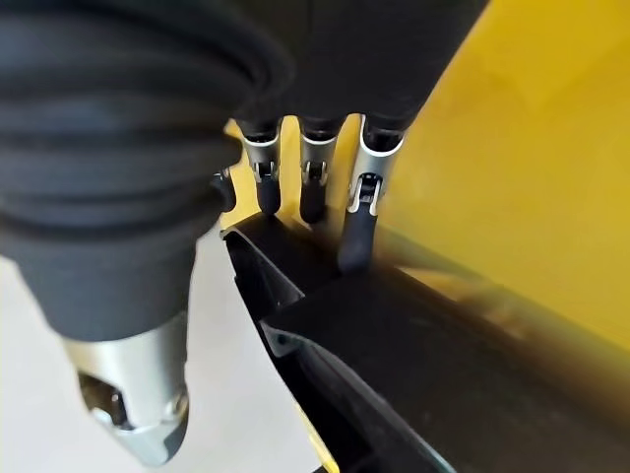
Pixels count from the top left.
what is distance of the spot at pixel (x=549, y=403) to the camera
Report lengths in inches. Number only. 3.3
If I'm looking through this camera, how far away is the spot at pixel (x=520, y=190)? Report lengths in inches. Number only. 3.8
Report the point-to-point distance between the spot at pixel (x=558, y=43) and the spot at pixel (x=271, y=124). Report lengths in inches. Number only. 3.5
